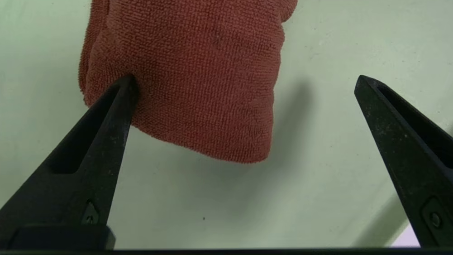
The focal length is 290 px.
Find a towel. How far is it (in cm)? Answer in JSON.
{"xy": [192, 42], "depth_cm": 10.7}
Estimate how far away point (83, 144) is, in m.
0.084
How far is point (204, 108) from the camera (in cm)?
11.3
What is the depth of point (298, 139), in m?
0.163
